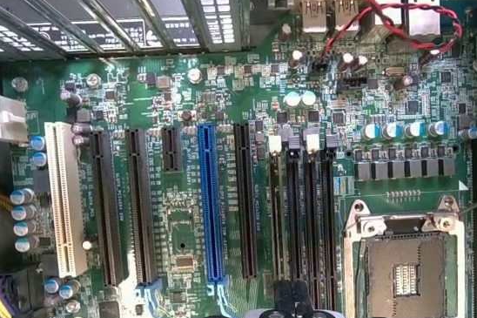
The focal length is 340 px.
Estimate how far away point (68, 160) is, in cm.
19.1
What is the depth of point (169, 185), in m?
0.205
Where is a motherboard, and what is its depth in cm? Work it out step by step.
Pixel: (195, 180)
Opposite edges: (14, 207), (473, 176)
Size in pixels = √((473 - 14)² + (207 - 176)²) = 460 px
Actual size ≈ 27.4 cm
Depth = focal length · actual size / size in pixels = 340 · 27.4 / 460 = 20.3 cm
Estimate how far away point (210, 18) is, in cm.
15.7
